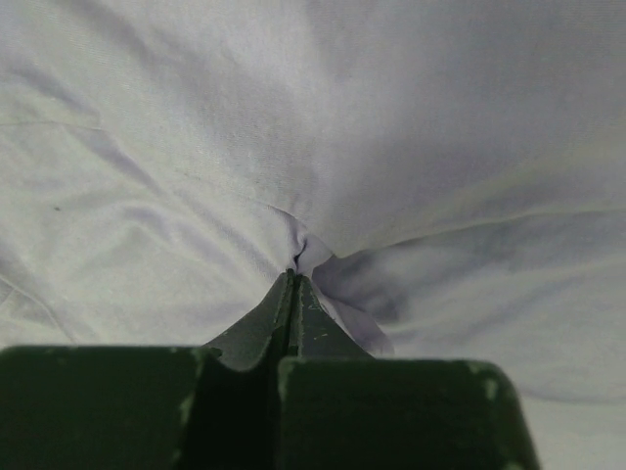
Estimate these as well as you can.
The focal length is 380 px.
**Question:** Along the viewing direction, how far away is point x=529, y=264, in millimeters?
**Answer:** 173 millimeters

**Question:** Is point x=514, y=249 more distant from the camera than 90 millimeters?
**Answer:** Yes

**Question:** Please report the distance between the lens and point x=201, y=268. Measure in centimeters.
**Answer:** 20.1 centimeters

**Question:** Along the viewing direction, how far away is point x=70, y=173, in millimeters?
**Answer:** 182 millimeters

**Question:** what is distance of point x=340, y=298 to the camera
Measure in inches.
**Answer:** 7.7 inches

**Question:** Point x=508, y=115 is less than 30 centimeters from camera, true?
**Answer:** Yes

